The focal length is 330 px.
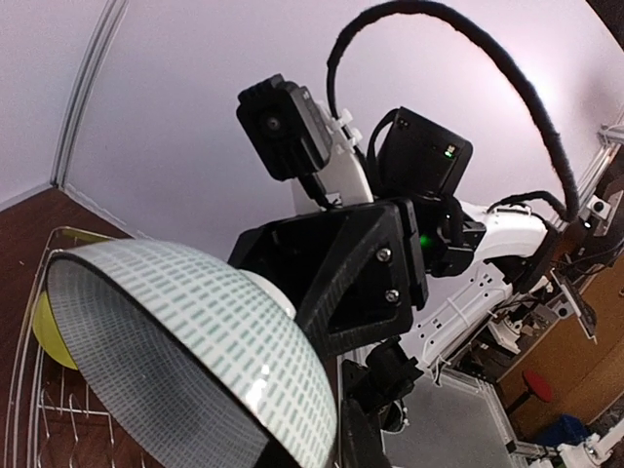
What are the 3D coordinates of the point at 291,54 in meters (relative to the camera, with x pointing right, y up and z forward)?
(-0.050, 0.325, 0.498)

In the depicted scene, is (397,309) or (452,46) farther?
(452,46)

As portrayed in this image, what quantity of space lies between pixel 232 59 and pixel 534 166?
620 millimetres

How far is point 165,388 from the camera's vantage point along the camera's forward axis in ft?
0.39

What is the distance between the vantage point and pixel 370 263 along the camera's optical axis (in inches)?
6.09

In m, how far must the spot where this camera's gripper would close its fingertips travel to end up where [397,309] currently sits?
0.08

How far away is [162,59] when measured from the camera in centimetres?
49.6

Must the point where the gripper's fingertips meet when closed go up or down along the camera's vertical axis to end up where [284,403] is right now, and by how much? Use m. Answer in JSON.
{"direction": "up", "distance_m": 0.020}

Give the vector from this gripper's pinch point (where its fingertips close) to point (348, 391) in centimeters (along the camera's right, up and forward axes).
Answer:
(4.9, -21.0, 45.1)

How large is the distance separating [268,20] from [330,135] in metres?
0.45

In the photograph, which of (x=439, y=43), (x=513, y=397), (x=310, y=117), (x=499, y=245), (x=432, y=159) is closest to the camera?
(x=310, y=117)

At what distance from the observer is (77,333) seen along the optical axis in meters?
0.10

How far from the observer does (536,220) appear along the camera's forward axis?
1.246ft

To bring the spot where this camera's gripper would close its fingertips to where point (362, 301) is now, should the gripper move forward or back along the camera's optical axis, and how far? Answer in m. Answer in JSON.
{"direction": "forward", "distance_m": 0.068}

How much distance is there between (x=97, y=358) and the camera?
105mm

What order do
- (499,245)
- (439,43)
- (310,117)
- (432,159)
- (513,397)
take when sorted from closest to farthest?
(310,117), (432,159), (499,245), (439,43), (513,397)

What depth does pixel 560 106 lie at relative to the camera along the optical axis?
51.8 cm

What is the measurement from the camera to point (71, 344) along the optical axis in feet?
0.32

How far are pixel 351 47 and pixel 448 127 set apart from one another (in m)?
0.23

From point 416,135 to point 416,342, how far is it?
0.35m

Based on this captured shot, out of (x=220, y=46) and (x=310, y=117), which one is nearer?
(x=310, y=117)

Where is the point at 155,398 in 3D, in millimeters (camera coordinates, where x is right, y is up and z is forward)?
(-70, -65, 116)

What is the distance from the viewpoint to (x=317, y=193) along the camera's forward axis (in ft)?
0.61

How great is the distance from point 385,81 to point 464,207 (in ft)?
1.02

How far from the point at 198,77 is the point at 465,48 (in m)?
0.48

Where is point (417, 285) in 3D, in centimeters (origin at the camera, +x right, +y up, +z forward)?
(5.4, -2.3, 17.7)
